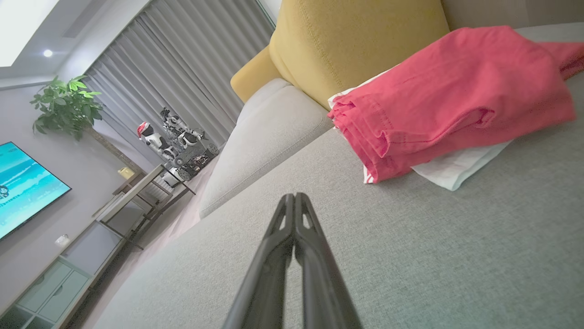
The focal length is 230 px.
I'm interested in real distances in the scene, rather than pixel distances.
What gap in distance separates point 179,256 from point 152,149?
3.966 m

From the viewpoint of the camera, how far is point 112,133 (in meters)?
3.472

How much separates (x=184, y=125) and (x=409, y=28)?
3.445m

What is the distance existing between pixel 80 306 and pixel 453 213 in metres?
2.659

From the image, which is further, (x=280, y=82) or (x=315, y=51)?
(x=280, y=82)

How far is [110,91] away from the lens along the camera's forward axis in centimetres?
338.0

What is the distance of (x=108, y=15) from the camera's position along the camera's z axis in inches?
113.79

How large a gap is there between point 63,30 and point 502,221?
433.7 cm

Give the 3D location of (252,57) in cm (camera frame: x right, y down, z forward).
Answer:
(-61.6, -190.9, 341.4)

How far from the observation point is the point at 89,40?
2.982 m

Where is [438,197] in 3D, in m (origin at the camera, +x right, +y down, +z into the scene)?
(0.125, 0.013, 0.192)

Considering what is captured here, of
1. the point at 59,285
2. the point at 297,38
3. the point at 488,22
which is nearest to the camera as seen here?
the point at 488,22

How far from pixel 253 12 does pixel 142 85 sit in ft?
6.559

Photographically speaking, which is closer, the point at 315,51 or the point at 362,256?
the point at 362,256

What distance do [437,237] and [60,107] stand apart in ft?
12.663

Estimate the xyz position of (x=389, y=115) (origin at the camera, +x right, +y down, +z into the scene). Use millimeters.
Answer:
(86, -60, 199)

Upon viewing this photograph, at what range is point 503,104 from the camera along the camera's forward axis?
0.154m

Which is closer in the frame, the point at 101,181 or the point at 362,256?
the point at 362,256

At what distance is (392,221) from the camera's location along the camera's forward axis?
20.2 centimetres

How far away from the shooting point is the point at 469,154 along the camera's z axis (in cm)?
19.1

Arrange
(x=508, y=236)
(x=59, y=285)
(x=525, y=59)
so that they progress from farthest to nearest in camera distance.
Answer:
(x=59, y=285)
(x=525, y=59)
(x=508, y=236)

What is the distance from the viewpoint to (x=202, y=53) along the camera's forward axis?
331.9 cm

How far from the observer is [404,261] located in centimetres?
17.4
